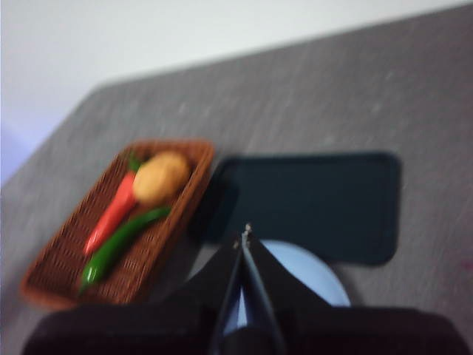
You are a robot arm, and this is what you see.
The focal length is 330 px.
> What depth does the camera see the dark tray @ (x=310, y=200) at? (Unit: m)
0.433 meters
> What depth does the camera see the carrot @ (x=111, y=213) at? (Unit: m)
0.510 meters
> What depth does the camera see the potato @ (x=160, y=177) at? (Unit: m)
0.484 meters
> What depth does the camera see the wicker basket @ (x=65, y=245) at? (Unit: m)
0.485 meters
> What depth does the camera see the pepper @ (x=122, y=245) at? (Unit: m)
0.471 meters
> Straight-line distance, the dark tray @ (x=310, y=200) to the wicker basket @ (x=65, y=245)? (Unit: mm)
355 millimeters
